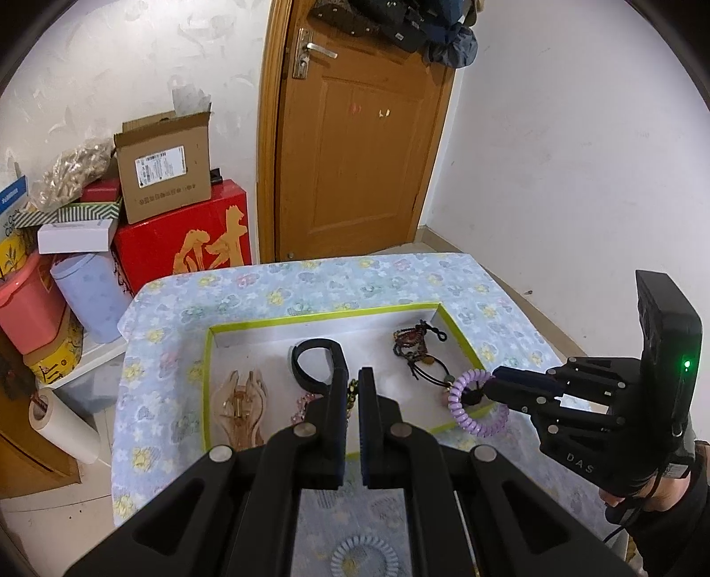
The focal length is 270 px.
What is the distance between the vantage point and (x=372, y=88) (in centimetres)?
77.8

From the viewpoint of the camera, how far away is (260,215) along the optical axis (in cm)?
91.0

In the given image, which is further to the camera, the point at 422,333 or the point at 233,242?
the point at 233,242

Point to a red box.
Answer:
(182, 240)

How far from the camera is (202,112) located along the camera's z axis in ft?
1.438

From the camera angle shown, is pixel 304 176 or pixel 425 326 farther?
pixel 304 176

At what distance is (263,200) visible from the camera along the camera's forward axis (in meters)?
0.875

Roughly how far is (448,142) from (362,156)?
1.937 feet

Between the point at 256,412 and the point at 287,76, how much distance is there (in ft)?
2.900

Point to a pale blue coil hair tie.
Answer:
(362,555)

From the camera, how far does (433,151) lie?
3.898ft

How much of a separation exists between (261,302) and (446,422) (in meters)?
0.263

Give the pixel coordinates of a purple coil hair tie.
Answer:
(471, 400)

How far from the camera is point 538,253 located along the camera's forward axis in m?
1.039

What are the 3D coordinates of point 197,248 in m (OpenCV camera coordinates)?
(-0.436, -0.160, 0.674)

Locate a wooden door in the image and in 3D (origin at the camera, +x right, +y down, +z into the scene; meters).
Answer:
(355,133), at (0.016, -0.645, 0.885)

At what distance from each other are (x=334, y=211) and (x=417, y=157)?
1.710 ft

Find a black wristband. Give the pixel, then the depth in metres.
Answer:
[311,360], 0.287 metres

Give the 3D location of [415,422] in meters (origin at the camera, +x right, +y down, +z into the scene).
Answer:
(0.063, 0.115, 0.246)

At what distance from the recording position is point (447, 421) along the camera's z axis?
0.250 metres

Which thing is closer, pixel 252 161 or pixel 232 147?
pixel 232 147

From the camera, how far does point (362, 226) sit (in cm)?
124.5
